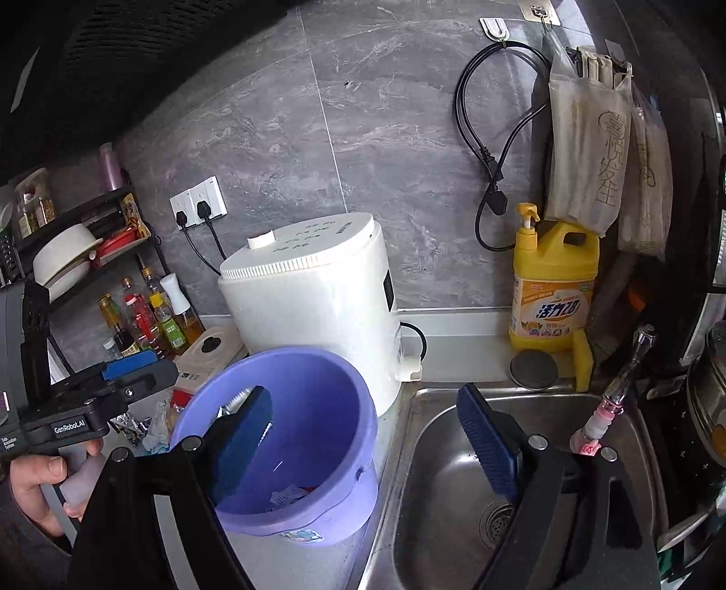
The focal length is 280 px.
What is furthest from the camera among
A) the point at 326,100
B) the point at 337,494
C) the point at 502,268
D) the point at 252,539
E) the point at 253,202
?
the point at 253,202

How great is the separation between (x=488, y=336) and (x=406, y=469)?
0.29 meters

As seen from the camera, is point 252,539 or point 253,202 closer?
point 252,539

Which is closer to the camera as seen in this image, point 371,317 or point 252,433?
point 252,433

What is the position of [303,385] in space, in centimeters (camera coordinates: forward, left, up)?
(30.1, 6.7, -8.4)

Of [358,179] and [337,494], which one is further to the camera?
[358,179]

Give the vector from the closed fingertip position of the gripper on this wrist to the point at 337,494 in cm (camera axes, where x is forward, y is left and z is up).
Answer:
(2.4, 1.8, -8.2)

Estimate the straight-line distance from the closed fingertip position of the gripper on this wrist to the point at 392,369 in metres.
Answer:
0.26

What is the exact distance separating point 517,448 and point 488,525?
0.30 m

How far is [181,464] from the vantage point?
60 mm

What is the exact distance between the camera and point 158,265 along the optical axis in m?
0.65

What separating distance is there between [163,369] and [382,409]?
0.995ft

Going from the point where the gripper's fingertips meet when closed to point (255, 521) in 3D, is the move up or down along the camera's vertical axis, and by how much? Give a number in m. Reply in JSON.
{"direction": "down", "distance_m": 0.099}

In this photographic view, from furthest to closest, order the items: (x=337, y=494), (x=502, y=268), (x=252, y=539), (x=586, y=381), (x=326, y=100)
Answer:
1. (x=502, y=268)
2. (x=326, y=100)
3. (x=586, y=381)
4. (x=252, y=539)
5. (x=337, y=494)

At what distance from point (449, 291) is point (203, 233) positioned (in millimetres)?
555

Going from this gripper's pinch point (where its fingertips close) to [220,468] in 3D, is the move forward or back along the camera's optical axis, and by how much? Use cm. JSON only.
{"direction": "back", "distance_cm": 6.1}

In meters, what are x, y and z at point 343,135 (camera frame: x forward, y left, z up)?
(0.383, 0.031, 0.282)

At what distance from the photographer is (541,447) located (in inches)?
2.64

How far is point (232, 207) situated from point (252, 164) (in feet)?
0.35

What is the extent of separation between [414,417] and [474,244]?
0.948 feet

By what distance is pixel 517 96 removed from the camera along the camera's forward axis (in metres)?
0.27

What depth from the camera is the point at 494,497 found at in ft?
0.90

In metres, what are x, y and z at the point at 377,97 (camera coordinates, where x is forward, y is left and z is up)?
(0.335, -0.022, 0.326)

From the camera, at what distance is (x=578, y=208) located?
273mm

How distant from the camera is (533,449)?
6.7 cm

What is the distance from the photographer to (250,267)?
27.5cm

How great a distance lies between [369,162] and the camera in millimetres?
399
